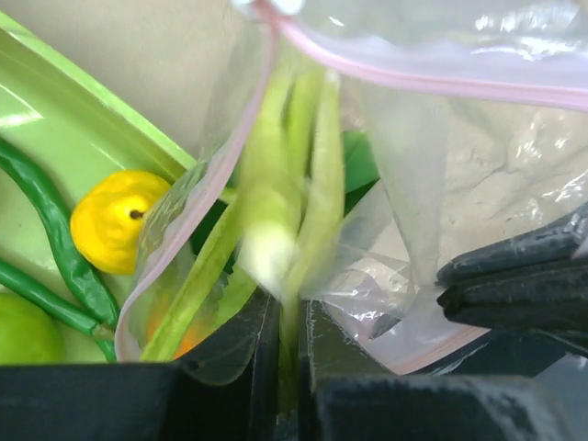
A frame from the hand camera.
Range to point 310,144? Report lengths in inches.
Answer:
Close to 5.3in.
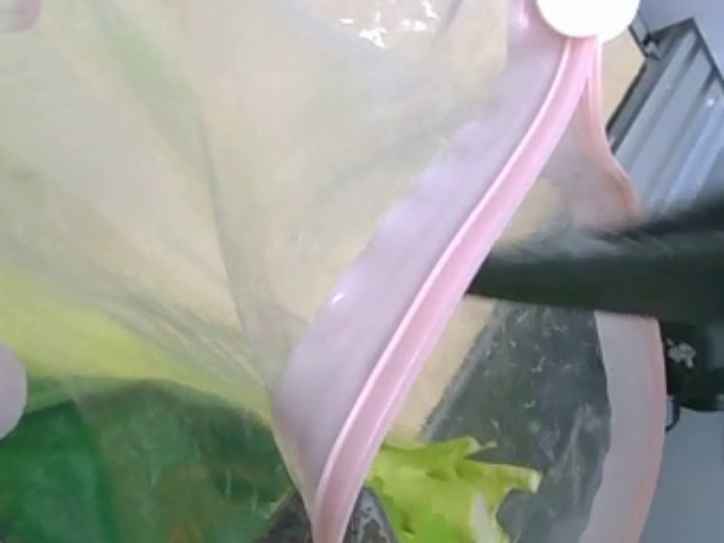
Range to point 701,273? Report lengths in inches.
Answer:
Close to 6.8in.
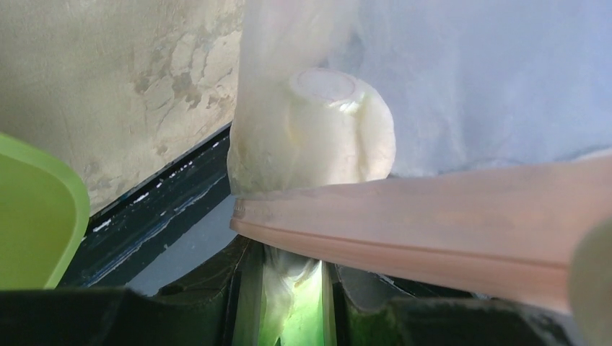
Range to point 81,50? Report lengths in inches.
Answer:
Close to 8.8in.
